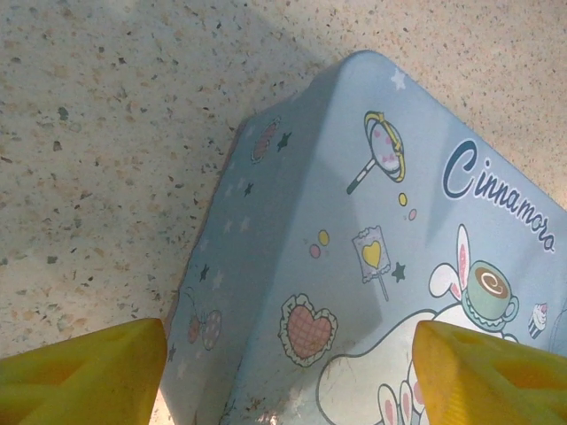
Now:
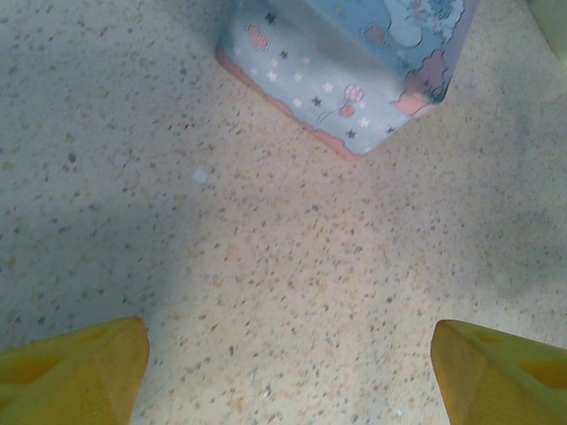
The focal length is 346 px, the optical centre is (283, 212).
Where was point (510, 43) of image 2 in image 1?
out of view
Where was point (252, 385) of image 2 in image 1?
out of view
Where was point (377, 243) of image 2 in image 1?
out of view
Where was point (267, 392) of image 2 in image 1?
out of view
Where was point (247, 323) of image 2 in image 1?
out of view
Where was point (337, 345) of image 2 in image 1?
out of view
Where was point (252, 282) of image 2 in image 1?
out of view
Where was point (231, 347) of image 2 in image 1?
out of view
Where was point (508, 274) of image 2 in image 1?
out of view
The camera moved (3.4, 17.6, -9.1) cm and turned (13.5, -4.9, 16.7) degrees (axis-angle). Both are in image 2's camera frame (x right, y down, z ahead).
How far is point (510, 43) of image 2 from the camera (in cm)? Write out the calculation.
In image 1: out of view, so can't triangulate
Depth: about 40.2 cm
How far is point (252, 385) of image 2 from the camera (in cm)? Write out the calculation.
In image 1: out of view, so can't triangulate
Depth: about 16.8 cm
